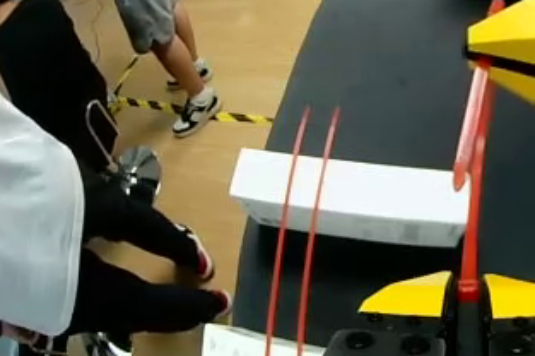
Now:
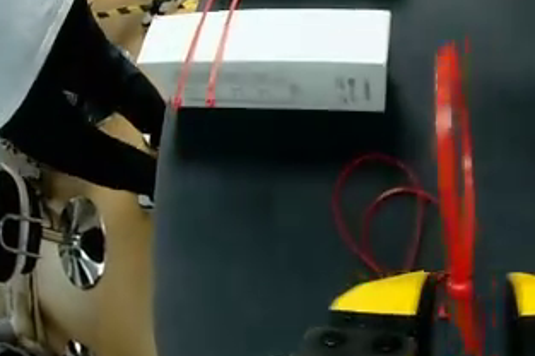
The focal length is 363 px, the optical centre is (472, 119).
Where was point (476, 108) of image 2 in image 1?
out of view
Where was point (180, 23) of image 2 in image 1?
[241, 346]
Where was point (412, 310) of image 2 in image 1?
on the gripper
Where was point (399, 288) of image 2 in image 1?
on the gripper
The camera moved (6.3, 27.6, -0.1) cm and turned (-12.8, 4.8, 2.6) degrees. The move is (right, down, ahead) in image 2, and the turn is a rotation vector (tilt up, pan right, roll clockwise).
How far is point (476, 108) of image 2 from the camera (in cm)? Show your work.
Same point in image 1: out of view, so can't triangulate
Estimated depth: about 44.4 cm
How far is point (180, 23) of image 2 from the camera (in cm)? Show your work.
Same point in image 1: (241, 346)
Lens distortion: too large to triangulate
Estimated depth: about 27.6 cm
